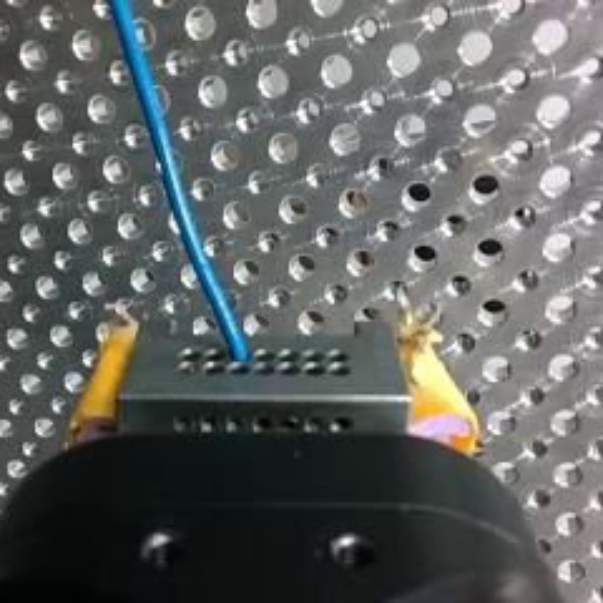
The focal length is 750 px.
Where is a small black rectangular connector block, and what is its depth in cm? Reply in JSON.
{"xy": [317, 383], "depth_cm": 10.9}
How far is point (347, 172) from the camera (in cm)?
23.7
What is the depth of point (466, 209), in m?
0.231
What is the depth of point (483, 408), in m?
0.254
